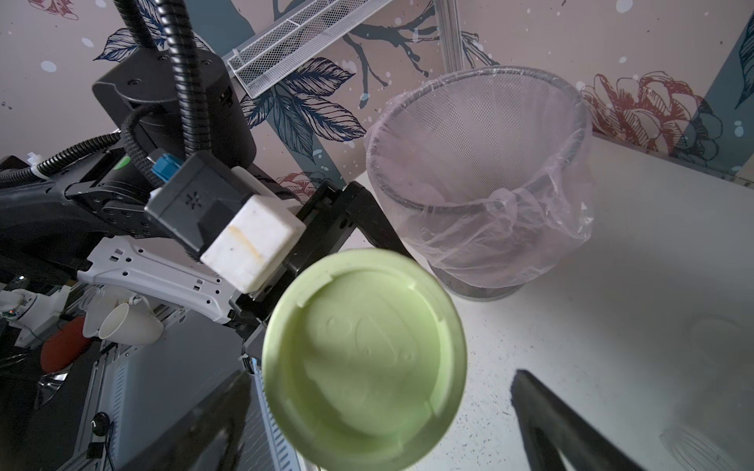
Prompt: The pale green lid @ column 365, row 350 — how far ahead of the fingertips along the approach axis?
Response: Still 0.013 m.

